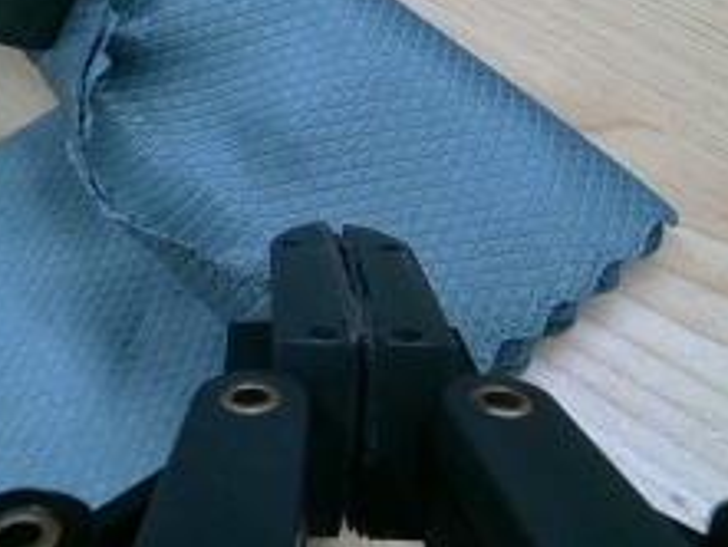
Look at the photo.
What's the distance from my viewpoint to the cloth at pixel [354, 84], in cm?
Around 13.5 centimetres.
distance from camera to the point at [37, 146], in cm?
Around 16.6 centimetres.
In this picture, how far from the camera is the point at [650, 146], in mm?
Around 171 millimetres.
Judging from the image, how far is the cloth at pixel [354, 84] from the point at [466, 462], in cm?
Around 8.7 centimetres.
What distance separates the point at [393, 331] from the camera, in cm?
Around 7.5 centimetres.
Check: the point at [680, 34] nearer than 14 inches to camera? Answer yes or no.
Yes.
